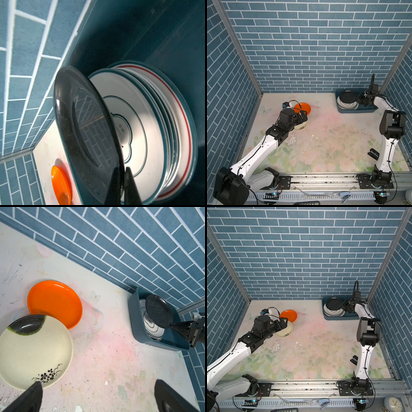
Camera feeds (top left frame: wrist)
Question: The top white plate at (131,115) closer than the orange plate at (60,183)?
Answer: yes

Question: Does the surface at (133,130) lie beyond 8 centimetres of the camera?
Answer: yes

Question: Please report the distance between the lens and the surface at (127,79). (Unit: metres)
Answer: 0.129 metres

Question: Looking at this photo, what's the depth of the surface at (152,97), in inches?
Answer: 4.5 inches

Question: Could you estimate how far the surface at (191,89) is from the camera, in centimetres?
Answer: 12.2 centimetres

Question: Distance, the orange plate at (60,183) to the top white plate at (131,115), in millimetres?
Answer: 476 millimetres

